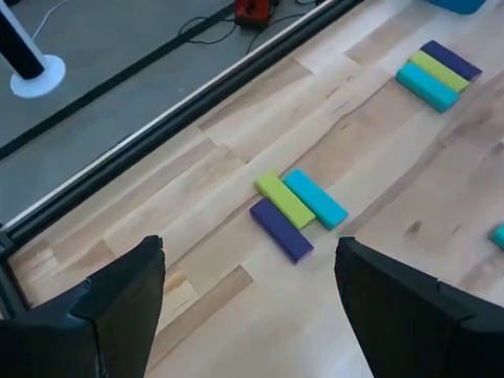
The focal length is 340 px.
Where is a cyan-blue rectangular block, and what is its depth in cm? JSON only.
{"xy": [330, 213], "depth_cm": 35.9}
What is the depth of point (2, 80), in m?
1.82
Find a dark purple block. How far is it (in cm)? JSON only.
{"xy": [272, 219], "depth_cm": 36.5}
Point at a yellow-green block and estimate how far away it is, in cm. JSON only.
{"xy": [270, 185], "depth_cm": 38.3}
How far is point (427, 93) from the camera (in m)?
0.41
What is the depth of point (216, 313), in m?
0.34
